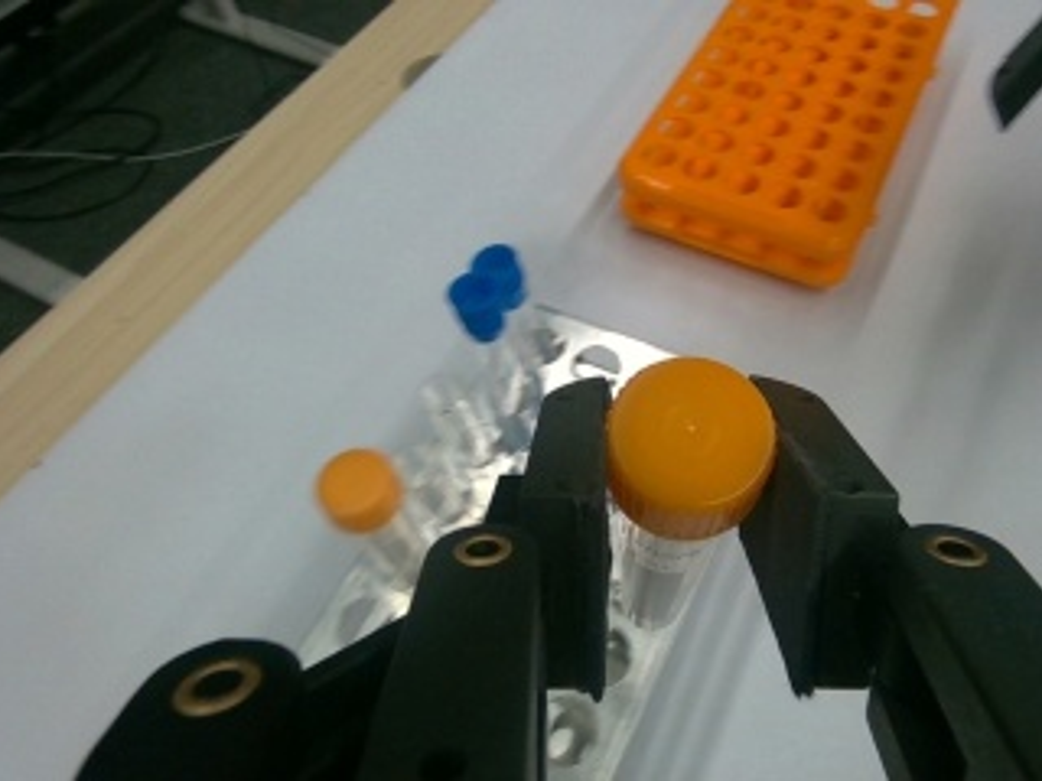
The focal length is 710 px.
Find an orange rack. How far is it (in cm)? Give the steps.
Location: (757, 157)
Edges: (686, 69), (895, 153)
Size in the image = sqrt((895 - 686)**2 + (153 - 69)**2) = 225 px
Physical size ~ 12.2 cm
Distance from the camera = focal length * physical size / size in the image = 710 * 12.2 / 225 = 38.5 cm
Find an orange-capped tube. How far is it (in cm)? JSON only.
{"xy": [691, 424], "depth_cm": 9.0}
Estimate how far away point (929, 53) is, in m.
0.393
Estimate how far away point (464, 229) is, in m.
0.403
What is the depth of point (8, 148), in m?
1.478
